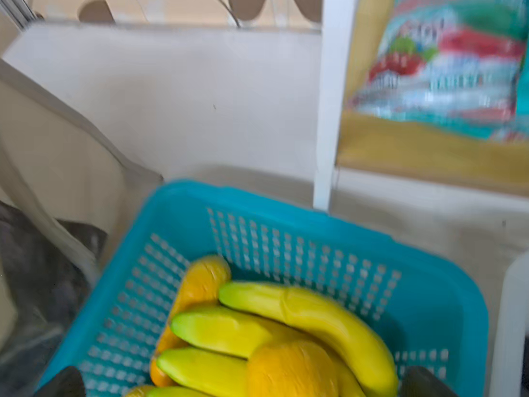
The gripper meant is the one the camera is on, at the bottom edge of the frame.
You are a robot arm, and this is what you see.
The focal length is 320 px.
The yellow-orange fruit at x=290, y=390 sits 20.4 centimeters from the camera.
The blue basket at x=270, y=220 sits 26.2 centimeters from the camera.
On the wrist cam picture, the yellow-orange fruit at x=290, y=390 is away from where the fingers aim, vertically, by 10.4 centimeters down.
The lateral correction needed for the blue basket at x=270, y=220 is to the right.
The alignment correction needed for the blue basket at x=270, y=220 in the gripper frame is 2.4 centimeters right and 4.3 centimeters down.
